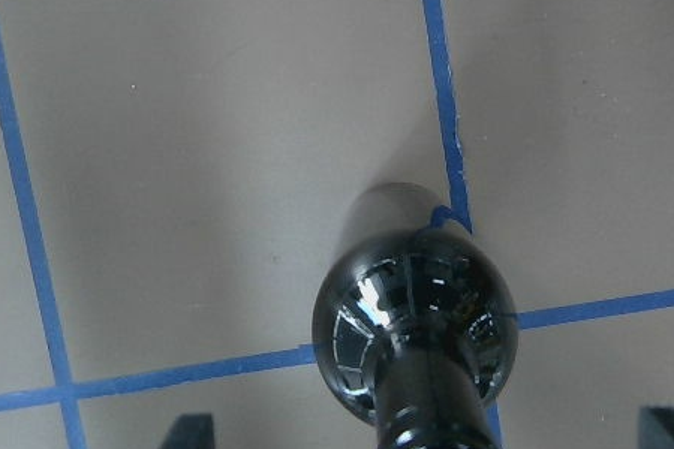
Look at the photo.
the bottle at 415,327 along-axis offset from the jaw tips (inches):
2.1
